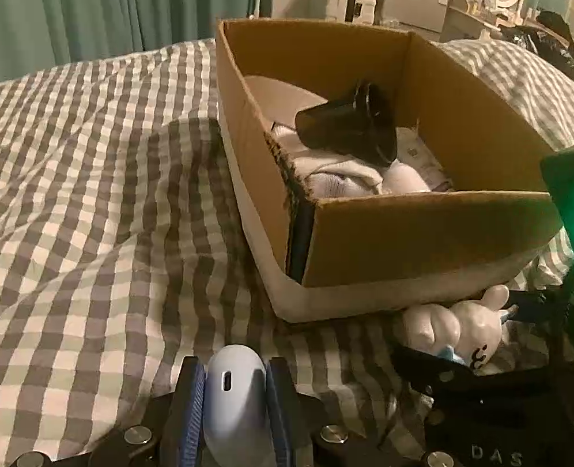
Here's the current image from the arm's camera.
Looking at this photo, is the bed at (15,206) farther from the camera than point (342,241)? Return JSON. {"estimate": true}
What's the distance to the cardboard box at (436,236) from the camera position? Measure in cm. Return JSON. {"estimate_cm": 13.9}
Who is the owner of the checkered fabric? The photo cannot tell this.
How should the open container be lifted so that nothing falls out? Keep it upright and support its base.
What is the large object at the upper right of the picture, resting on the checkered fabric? It is an open box with several items inside.
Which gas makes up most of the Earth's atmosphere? Nitrogen.
